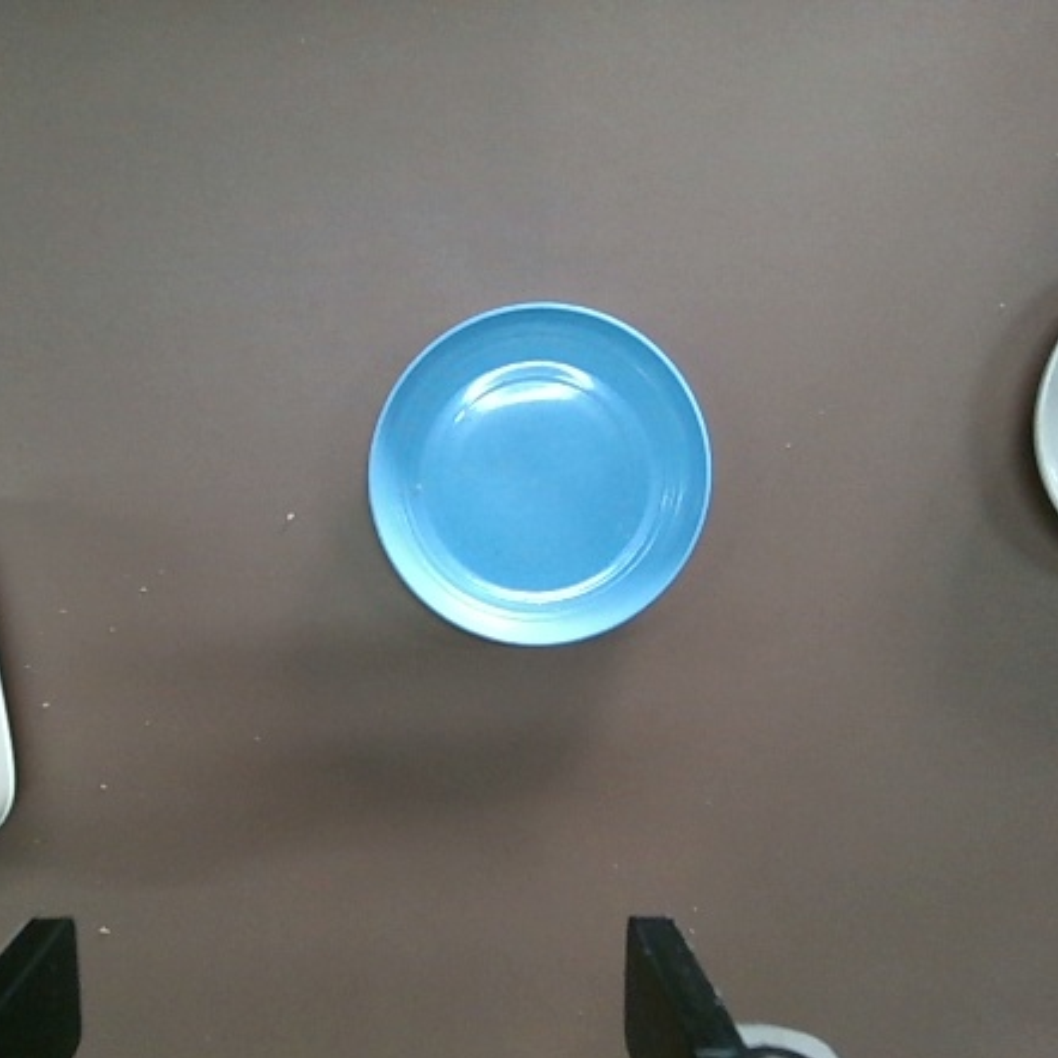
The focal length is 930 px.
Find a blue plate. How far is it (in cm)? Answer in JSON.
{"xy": [542, 444], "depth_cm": 55.3}
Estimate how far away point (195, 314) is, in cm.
55.1
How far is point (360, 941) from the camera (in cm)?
61.4
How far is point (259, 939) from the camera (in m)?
0.615
